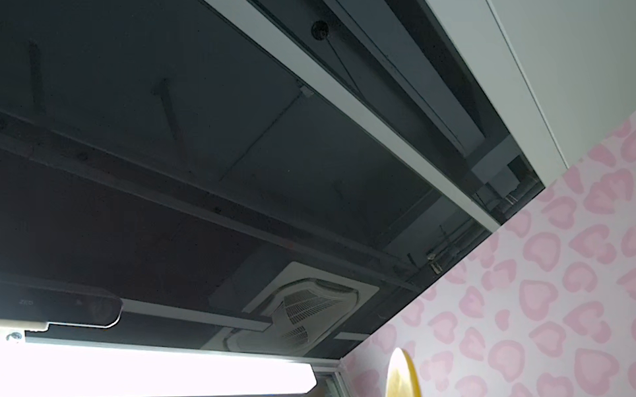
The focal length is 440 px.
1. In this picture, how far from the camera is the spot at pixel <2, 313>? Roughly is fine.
Somewhere near 456 millimeters.
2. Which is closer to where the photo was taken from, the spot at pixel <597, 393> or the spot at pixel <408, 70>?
The spot at pixel <597, 393> is in front.
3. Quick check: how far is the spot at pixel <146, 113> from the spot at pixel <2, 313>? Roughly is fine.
My estimate is 2372 millimeters.
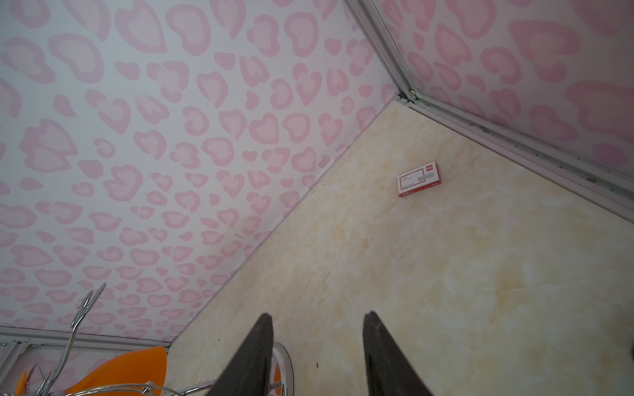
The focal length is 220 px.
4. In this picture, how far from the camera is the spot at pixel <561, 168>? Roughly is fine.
Somewhere near 299 millimeters.
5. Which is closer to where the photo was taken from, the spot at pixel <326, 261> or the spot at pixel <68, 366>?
The spot at pixel <326, 261> is in front.
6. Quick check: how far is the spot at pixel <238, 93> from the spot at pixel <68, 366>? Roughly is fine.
My estimate is 948 millimeters.
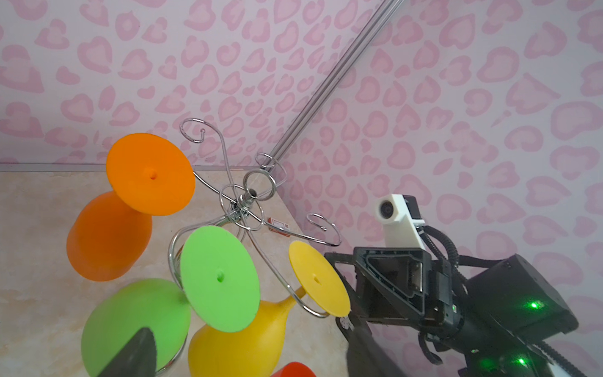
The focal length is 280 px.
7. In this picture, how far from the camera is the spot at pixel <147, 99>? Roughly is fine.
Somewhere near 557 millimeters.
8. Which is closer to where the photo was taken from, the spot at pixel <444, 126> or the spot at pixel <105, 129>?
The spot at pixel <105, 129> is in front.
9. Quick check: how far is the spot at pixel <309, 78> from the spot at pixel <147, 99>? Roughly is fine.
My estimate is 471 millimeters.
